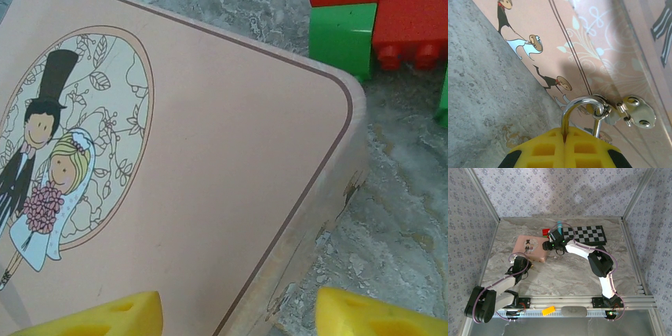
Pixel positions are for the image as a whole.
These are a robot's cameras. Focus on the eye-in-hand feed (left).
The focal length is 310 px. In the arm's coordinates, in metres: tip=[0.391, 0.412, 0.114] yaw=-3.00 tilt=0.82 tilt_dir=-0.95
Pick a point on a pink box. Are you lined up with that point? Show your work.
Pink box: pixel (203, 141)
Spot straight below the gripper: (245, 303)
Offset right in the image ~ -0.014 m
Offset up in the image ~ 0.057 m
Image right, in the arm's axes = (cos(yaw), sin(yaw)) = (cos(-3.00), sin(-3.00)) = (-0.990, -0.141)
Image up, in the arm's axes = (-sin(yaw), cos(yaw)) = (0.141, -0.990)
Move = offset right * image right + offset up * image up = -0.014 * (-0.990, -0.141) + 0.057 * (0.141, -0.990) = (0.022, -0.054) m
Target = tip + move = (0.391, 0.412) + (0.022, -0.054) = (0.413, 0.358) m
Length of the move = sqrt(0.022**2 + (-0.054)**2) = 0.058 m
Lined up (within 0.02 m)? 0.058 >= 0.02, so no
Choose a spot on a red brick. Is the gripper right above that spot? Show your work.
Red brick: pixel (423, 23)
Spot straight below the gripper: (245, 303)
Offset right in the image ~ 0.070 m
Offset up in the image ~ 0.114 m
Image right, in the arm's axes = (cos(yaw), sin(yaw)) = (cos(-3.00), sin(-3.00)) = (-0.990, -0.141)
Image up, in the arm's axes = (-sin(yaw), cos(yaw)) = (0.141, -0.990)
Move = offset right * image right + offset up * image up = 0.070 * (-0.990, -0.141) + 0.114 * (0.141, -0.990) = (-0.053, -0.123) m
Target = tip + move = (0.391, 0.412) + (-0.053, -0.123) = (0.338, 0.289) m
Length of the move = sqrt((-0.053)**2 + (-0.123)**2) = 0.134 m
Lined up (within 0.02 m)? 0.134 >= 0.02, so no
